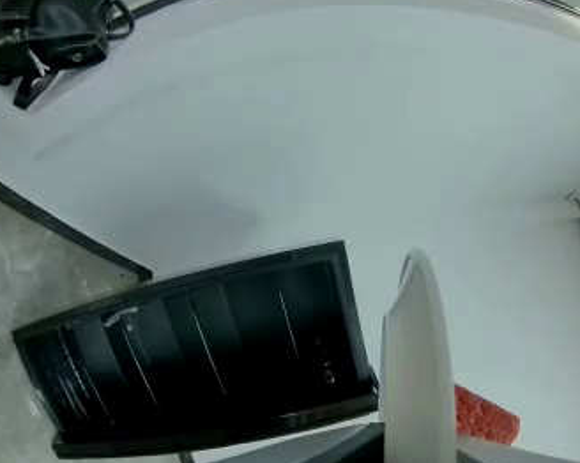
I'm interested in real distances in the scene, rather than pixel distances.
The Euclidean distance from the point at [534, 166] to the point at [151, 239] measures 1.837 m.
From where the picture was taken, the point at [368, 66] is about 0.630 m away.
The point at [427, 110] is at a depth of 0.746 m.
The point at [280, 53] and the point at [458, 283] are 1.309 m apart.
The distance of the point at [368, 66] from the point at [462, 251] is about 1.141 m.
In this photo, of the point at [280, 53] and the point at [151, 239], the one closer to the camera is the point at [280, 53].
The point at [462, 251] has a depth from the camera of 1.284 m.
